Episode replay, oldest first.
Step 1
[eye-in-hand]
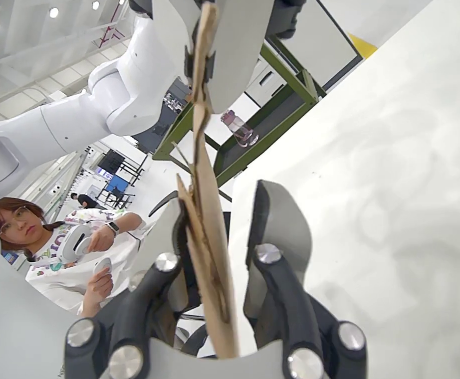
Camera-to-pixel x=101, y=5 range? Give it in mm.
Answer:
5102 mm
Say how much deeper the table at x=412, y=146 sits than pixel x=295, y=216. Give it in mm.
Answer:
198 mm
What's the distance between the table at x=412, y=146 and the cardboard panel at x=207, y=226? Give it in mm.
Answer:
311 mm
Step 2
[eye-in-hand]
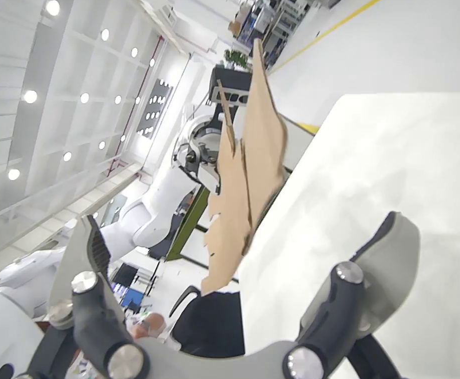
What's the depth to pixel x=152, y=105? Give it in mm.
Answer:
6370 mm
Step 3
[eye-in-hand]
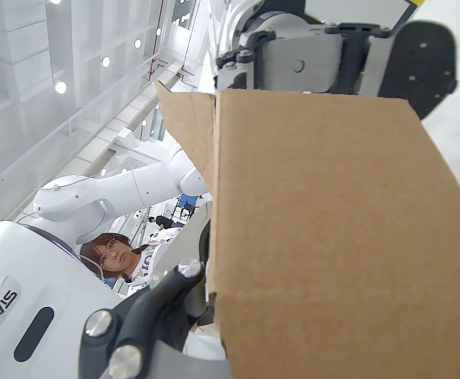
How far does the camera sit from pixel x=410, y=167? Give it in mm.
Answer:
79 mm
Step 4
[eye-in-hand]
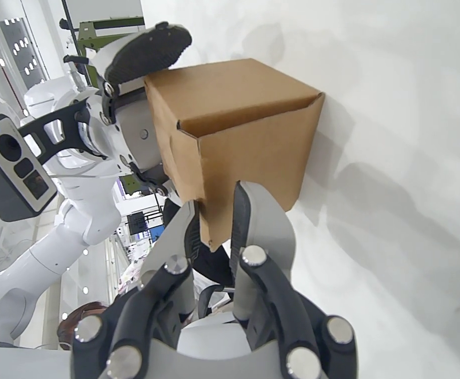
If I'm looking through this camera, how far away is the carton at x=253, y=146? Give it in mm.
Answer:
115 mm
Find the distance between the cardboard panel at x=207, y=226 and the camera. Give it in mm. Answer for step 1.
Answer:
114 mm
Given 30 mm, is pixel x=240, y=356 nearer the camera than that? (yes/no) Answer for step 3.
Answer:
no
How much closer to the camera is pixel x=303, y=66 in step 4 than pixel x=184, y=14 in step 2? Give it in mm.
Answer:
4197 mm
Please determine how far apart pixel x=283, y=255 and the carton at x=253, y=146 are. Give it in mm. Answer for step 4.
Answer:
53 mm
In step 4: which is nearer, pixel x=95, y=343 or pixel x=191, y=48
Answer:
pixel x=95, y=343
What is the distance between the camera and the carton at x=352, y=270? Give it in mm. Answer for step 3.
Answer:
58 mm
